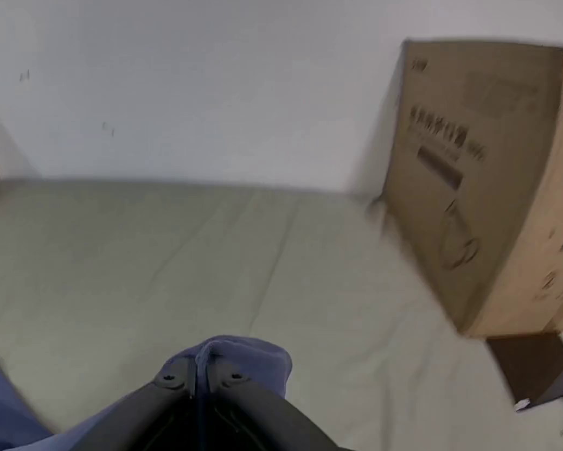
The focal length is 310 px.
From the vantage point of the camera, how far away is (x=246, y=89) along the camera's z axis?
86.2 cm

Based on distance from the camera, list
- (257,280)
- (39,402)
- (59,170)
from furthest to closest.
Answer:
(59,170) → (257,280) → (39,402)

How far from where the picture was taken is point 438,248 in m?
0.653

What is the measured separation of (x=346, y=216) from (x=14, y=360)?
2.739 ft

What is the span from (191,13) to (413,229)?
85.6cm

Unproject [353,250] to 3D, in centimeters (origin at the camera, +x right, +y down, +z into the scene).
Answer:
(17.0, 5.7, 71.8)

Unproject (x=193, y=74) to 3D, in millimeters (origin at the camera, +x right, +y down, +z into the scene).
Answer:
(-244, -455, 825)

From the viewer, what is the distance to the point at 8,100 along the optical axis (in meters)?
0.771

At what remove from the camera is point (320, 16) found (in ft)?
2.505

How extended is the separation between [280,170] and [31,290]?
0.786 meters

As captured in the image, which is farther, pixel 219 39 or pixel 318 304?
pixel 219 39

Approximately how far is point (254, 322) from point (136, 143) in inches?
29.26

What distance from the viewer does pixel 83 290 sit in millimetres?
478

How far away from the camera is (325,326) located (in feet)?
1.648

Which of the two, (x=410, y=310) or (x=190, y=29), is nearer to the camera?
(x=410, y=310)

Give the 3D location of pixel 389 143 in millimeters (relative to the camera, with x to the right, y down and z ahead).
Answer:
(360, -262, 965)

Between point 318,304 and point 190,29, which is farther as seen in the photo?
point 190,29

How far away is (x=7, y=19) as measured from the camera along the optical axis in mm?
620

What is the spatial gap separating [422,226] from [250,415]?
761 millimetres

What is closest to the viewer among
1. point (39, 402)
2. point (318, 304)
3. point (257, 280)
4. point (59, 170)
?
point (39, 402)

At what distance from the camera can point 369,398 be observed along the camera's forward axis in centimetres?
39.1

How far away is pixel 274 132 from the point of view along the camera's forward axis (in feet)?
3.055

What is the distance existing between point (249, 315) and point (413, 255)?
45.5 centimetres
